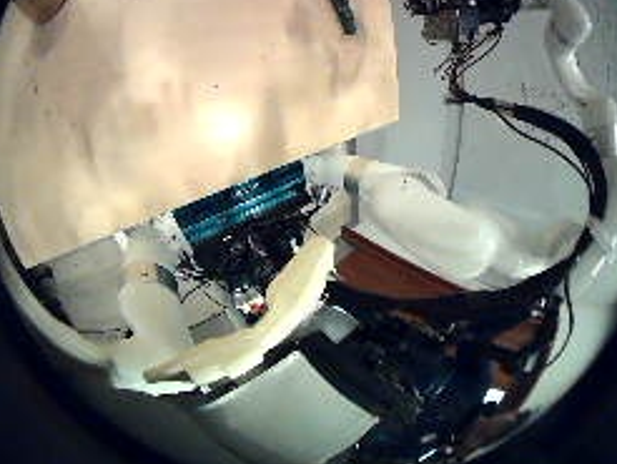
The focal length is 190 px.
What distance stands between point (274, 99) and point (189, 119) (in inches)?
6.34

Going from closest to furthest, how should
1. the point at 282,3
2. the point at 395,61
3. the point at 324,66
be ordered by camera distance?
1. the point at 282,3
2. the point at 324,66
3. the point at 395,61

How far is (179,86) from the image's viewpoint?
7.69 inches

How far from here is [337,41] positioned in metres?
0.278

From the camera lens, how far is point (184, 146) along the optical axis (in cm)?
25.6

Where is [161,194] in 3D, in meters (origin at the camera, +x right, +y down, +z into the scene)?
(-0.247, -0.039, 0.277)

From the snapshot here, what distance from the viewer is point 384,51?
0.370 meters

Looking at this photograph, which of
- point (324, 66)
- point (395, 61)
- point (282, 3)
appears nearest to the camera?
point (282, 3)

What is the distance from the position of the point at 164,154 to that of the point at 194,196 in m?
0.091

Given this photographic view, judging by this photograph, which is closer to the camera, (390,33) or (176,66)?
(176,66)

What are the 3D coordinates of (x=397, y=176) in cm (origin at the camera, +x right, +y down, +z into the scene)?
(15.2, -8.4, 29.6)

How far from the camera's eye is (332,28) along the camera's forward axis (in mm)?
252

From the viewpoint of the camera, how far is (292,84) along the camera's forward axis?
290mm

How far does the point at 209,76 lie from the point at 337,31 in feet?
1.055

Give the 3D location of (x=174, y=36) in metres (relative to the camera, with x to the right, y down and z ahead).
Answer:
(-0.217, -0.252, 0.139)

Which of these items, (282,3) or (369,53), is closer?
(282,3)

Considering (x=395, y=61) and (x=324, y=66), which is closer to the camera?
(x=324, y=66)

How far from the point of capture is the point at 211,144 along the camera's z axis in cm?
27.9

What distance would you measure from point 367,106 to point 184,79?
47.3 centimetres

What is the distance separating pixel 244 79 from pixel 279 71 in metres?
0.074

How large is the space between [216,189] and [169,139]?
122 millimetres

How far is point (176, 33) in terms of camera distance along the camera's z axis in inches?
5.45

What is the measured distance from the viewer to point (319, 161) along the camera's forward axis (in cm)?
45.1
